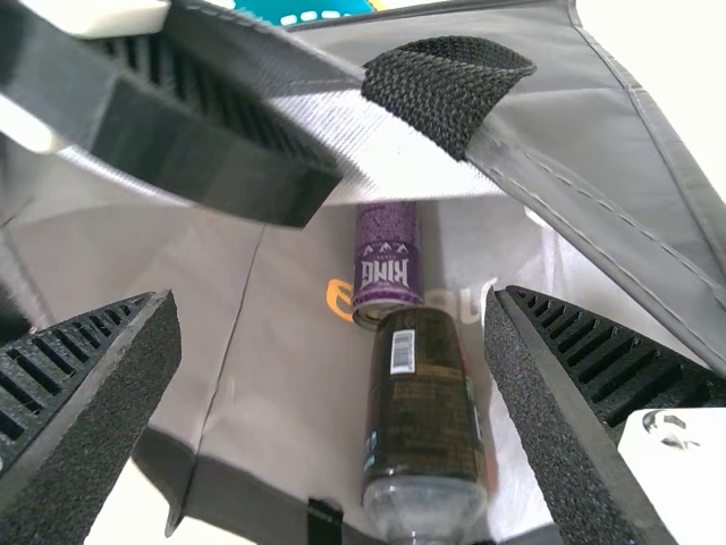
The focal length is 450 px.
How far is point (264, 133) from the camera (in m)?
0.12
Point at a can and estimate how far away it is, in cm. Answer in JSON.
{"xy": [387, 226], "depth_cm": 34.7}
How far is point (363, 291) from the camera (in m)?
0.33
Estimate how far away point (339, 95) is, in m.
0.12
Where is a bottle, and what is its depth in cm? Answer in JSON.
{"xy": [424, 494], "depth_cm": 23.7}
